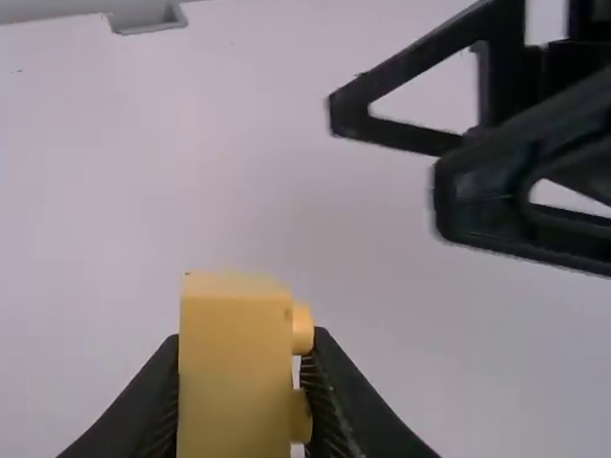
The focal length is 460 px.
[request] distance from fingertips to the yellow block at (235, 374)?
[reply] 21 mm
